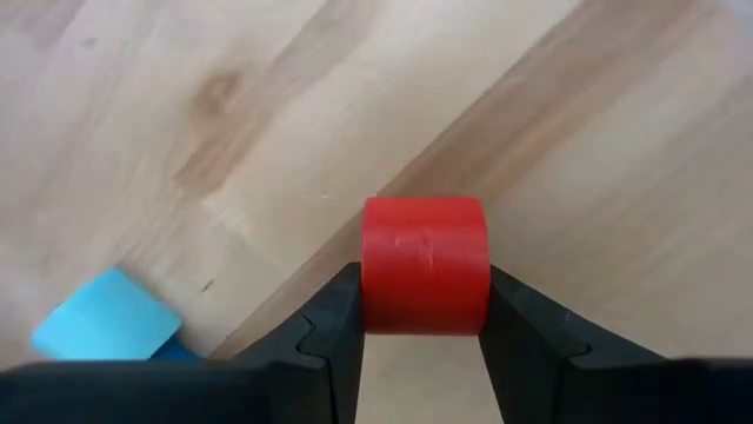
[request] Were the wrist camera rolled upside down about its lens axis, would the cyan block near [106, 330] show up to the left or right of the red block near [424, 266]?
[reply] Right
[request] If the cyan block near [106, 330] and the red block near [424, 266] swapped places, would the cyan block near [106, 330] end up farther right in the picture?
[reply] Yes
